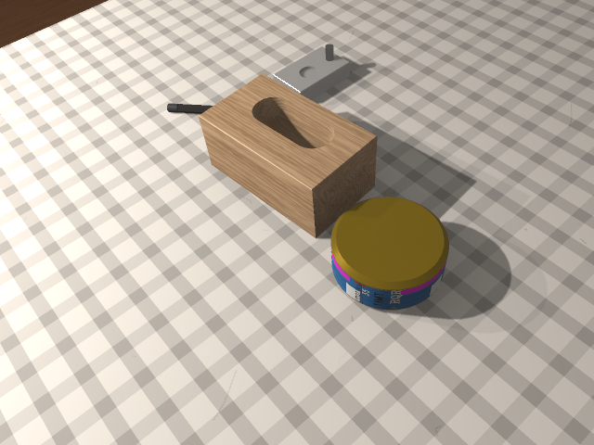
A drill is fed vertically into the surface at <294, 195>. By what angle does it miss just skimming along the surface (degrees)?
0 degrees
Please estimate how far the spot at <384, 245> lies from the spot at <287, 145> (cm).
11 cm
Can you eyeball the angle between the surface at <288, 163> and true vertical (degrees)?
90 degrees
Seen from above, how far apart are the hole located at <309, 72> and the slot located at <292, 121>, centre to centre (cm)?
12 cm
